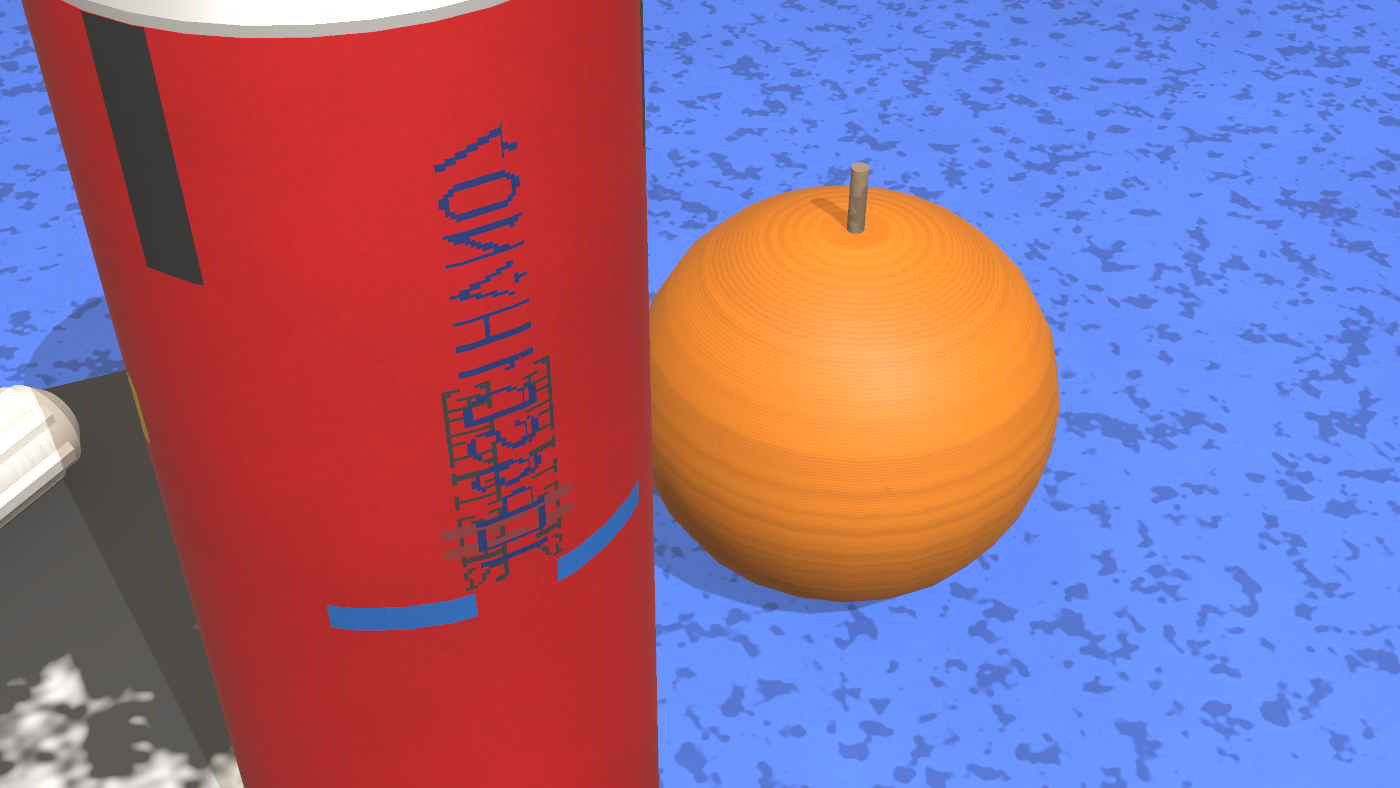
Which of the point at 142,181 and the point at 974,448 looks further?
the point at 974,448

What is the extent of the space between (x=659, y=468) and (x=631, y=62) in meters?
0.103

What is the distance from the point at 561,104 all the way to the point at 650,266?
7.66 inches

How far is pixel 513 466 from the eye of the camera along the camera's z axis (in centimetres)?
15.0

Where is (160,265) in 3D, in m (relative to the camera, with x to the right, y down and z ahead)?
(-0.045, -0.011, 0.135)

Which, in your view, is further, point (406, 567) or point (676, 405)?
point (676, 405)

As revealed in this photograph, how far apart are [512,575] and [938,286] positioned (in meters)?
0.089

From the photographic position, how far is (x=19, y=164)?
1.169 feet

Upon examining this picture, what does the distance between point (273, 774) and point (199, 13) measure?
0.095 m

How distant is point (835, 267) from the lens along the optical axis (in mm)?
223

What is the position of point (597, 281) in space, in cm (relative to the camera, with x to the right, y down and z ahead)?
(-0.9, -1.0, 14.7)

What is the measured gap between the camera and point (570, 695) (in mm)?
175

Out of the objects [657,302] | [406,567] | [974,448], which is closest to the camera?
[406,567]

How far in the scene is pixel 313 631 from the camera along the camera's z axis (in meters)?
0.159

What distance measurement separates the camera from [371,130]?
124mm

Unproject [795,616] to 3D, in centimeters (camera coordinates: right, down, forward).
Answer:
(1.5, 3.5, 25.2)

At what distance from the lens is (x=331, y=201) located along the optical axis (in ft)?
0.416

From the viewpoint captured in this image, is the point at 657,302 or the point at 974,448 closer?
the point at 974,448

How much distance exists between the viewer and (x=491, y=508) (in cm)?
15.2

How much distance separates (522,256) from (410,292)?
10 mm

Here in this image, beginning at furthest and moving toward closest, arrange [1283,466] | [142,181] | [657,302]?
1. [1283,466]
2. [657,302]
3. [142,181]

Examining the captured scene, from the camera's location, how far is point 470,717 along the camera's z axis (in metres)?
0.168
